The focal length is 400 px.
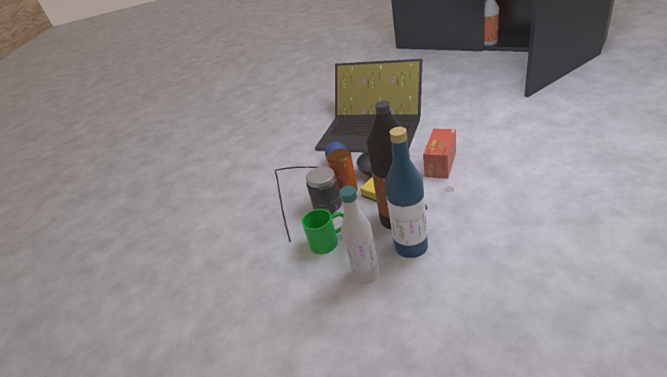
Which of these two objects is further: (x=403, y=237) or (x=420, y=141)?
(x=420, y=141)

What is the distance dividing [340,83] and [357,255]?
2.654 feet

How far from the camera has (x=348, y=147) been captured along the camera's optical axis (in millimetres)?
1284

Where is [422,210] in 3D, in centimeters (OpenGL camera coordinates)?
(18.2, -4.4, -82.4)

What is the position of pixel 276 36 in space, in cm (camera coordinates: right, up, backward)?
(-35.2, 93.8, -249.5)

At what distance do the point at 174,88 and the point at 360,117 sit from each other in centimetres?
117.4

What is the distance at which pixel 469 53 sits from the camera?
1.72 meters

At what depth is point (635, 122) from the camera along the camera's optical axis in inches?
43.88

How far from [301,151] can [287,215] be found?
1.039 feet

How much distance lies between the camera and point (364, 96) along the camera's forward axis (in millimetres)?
1408

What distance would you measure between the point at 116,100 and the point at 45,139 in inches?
15.58

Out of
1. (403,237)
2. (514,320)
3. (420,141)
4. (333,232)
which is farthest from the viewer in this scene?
(420,141)

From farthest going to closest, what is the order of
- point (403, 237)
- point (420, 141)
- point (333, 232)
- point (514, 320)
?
point (420, 141) → point (333, 232) → point (403, 237) → point (514, 320)

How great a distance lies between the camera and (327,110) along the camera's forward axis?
1548 mm

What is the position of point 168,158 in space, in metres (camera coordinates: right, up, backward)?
(-0.608, 0.112, -1.492)

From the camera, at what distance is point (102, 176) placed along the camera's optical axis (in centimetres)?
148.1

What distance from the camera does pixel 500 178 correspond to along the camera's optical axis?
3.414 ft

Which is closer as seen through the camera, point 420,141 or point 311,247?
point 311,247

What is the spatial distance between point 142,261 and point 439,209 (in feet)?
2.54

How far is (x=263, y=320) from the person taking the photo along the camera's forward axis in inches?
32.87

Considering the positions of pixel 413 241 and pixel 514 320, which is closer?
pixel 514 320

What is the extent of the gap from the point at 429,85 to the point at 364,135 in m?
0.41

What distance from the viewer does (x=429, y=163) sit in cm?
107.3
